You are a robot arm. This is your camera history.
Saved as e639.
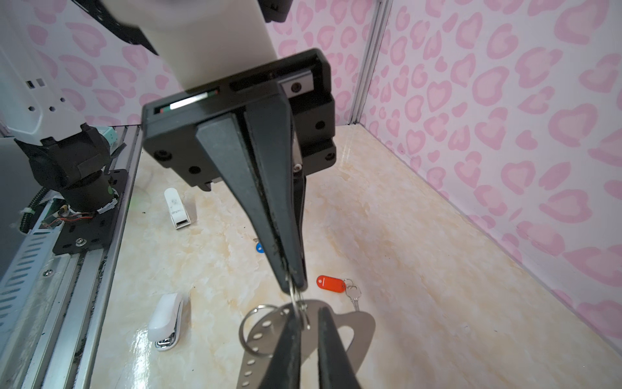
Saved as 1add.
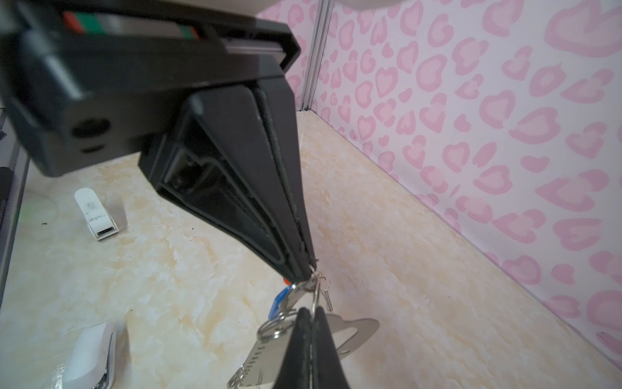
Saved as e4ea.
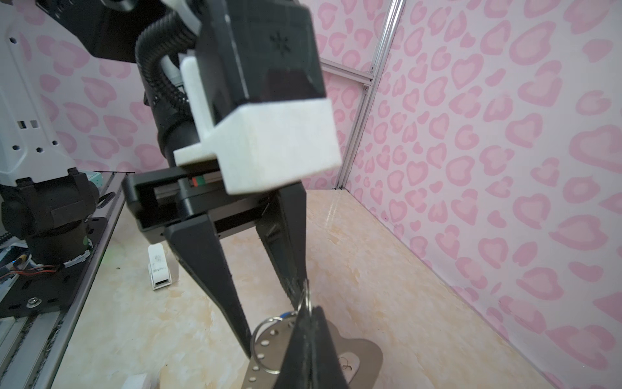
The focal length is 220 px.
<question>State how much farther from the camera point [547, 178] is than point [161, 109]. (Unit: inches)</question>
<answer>11.2 inches</answer>
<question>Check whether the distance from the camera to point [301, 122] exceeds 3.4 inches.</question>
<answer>no</answer>
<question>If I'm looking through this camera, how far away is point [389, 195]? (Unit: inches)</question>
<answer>29.6 inches</answer>
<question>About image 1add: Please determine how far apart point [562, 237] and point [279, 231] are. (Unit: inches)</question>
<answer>22.5 inches</answer>
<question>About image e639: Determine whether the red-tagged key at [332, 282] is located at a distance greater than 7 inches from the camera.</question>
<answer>yes</answer>
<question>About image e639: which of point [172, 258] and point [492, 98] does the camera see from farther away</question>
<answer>point [492, 98]</answer>
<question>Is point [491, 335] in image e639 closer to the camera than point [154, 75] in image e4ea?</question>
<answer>no</answer>
